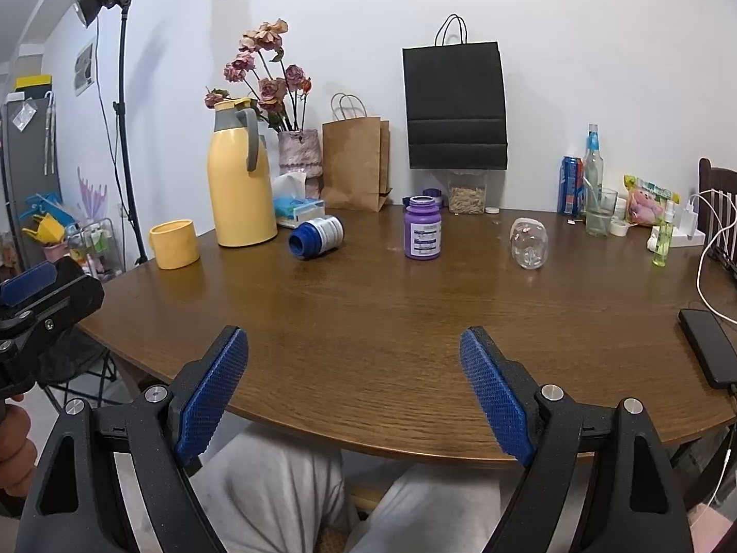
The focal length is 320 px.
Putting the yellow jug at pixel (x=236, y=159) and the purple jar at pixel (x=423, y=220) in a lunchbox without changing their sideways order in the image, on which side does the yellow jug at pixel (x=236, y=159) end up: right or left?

left

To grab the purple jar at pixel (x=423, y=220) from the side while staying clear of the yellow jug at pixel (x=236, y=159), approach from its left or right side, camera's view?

right

